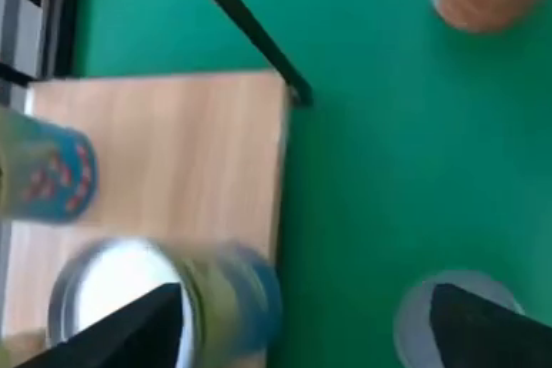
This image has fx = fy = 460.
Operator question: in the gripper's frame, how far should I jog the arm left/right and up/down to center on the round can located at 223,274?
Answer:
Left 3.0 centimetres, then down 3.8 centimetres.
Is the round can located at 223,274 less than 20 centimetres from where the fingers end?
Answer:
Yes.
